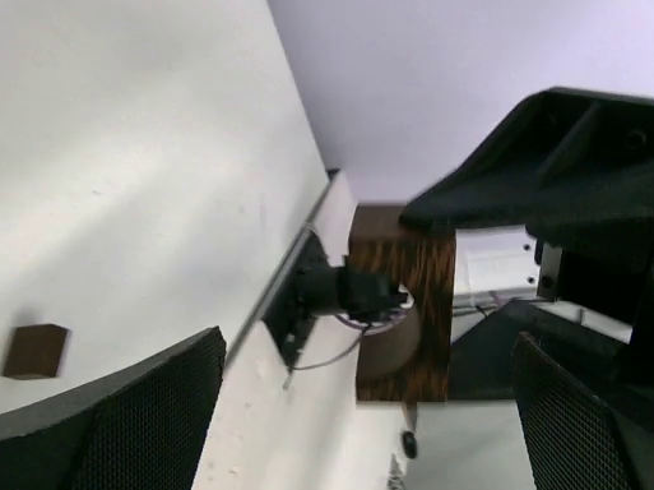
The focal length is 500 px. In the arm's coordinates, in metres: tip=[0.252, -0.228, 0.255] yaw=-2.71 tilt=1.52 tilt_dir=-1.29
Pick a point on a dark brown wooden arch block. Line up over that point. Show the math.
Dark brown wooden arch block: at (402, 360)
Spot straight below the gripper: (364, 336)
Offset right in the picture: about 0.013 m
Offset up in the picture: about -0.004 m
Picture right, in the arm's axes = (cos(yaw), sin(yaw)) = (cos(-2.71), sin(-2.71)) = (-0.908, -0.418)
Picture up, in the arm's axes = (-sin(yaw), cos(yaw)) = (0.418, -0.908)
Move = offset right * picture right + offset up * picture up = 0.013 * (-0.908, -0.418) + (-0.004) * (0.418, -0.908) = (-0.013, -0.002) m
Goal = tip + move = (0.252, -0.228) + (-0.013, -0.002) = (0.239, -0.230) m
Length of the move = sqrt((-0.013)^2 + (-0.002)^2) = 0.013 m
Lined up before the move (within 0.02 m)? 0.013 < 0.02, so yes
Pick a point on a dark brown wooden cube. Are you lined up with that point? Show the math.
Dark brown wooden cube: at (36, 345)
Spot straight below the gripper: (364, 336)
Offset right in the picture: about 0.057 m (measured in the arm's xy plane; from this camera angle, the point appears left of the landing spot)
Offset up in the picture: about 0.049 m
Picture right, in the arm's axes = (cos(yaw), sin(yaw)) = (cos(-2.71), sin(-2.71)) = (-0.908, -0.418)
Picture up, in the arm's axes = (-sin(yaw), cos(yaw)) = (0.418, -0.908)
Move = offset right * picture right + offset up * picture up = 0.057 * (-0.908, -0.418) + 0.049 * (0.418, -0.908) = (-0.031, -0.068) m
Goal = tip + move = (0.252, -0.228) + (-0.031, -0.068) = (0.221, -0.296) m
Length of the move = sqrt((-0.031)^2 + (-0.068)^2) = 0.075 m
Lined up (within 0.02 m)? 0.075 >= 0.02, so no
